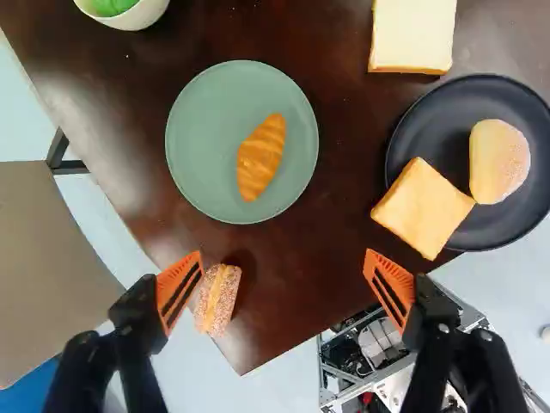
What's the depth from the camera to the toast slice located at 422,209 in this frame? 29.4 centimetres
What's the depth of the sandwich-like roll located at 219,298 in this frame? 32.8 centimetres
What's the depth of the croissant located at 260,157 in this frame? 30.1 centimetres
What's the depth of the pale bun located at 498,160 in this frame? 25.1 centimetres
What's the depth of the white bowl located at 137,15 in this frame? 29.0 centimetres
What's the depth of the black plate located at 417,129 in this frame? 30.3 centimetres
